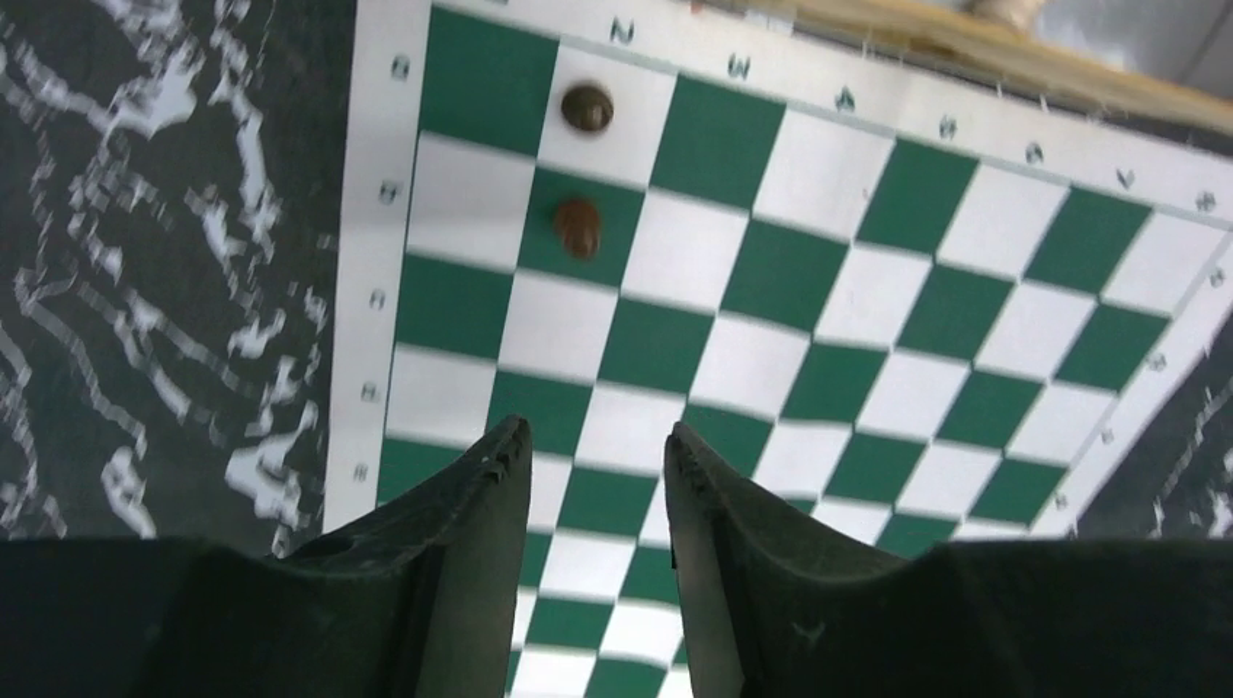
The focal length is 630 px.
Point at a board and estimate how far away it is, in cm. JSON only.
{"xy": [900, 287], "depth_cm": 23.0}
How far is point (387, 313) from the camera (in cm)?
21.7
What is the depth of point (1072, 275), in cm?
23.5
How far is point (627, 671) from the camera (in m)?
0.314
